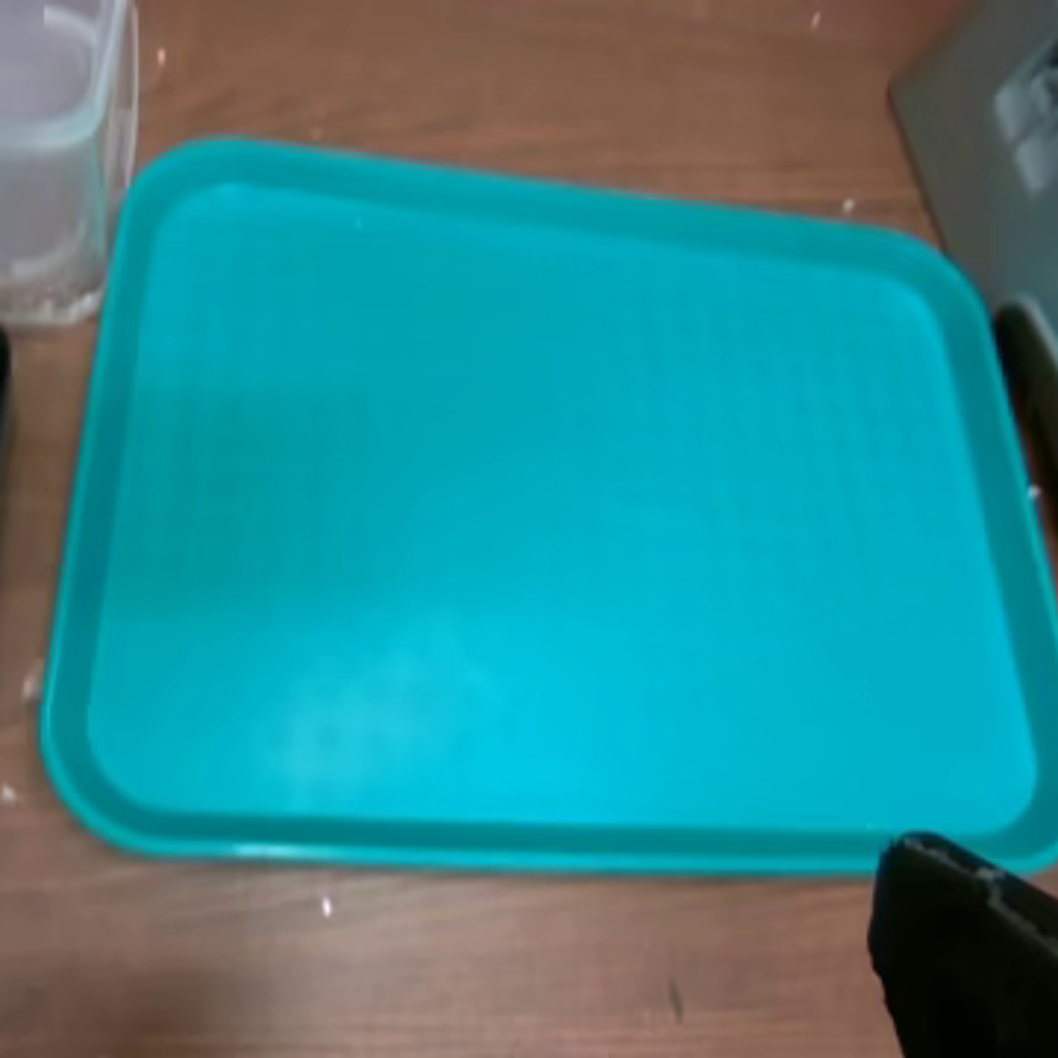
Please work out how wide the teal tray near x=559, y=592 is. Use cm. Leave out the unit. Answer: 41.1
